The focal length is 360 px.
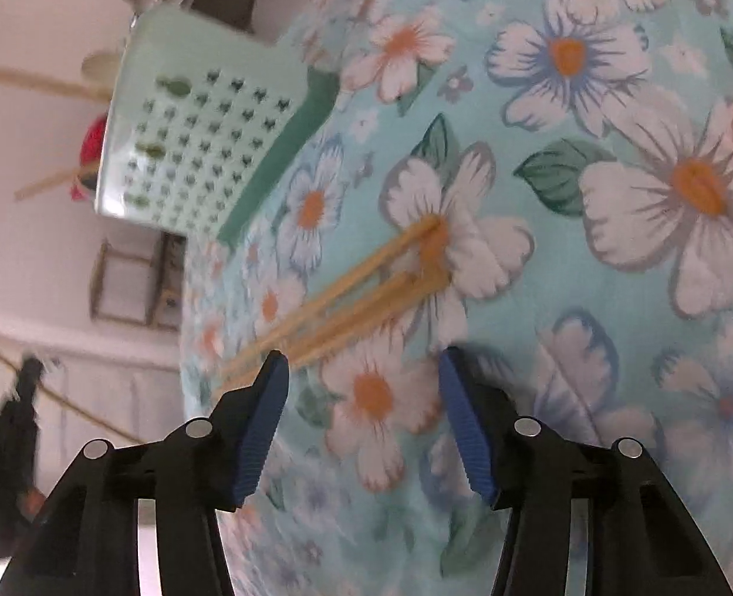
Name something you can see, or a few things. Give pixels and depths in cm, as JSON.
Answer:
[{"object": "floral worktop", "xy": [618, 296], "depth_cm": 7.5}]

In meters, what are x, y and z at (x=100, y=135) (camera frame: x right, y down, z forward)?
(-0.913, -0.534, 0.891)

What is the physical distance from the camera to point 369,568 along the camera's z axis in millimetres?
117

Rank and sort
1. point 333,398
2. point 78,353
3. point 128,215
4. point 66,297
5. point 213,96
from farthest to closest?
point 78,353
point 66,297
point 128,215
point 213,96
point 333,398

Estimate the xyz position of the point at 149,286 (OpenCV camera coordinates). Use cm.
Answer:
(-99.0, -3.7, 144.2)

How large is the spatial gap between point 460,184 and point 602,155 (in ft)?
0.165

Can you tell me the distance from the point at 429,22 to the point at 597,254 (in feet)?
0.472

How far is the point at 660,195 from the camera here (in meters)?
0.069

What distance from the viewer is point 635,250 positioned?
0.073 meters

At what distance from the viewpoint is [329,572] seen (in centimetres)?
13.6

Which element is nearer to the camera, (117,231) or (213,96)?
(213,96)

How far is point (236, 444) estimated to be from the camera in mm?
74

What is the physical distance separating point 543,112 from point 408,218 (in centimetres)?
6.3

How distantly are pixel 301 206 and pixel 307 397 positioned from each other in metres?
0.102

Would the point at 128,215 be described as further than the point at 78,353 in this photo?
No

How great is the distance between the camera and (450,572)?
3.59 inches

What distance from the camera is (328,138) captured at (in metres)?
0.181

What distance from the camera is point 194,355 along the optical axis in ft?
1.086
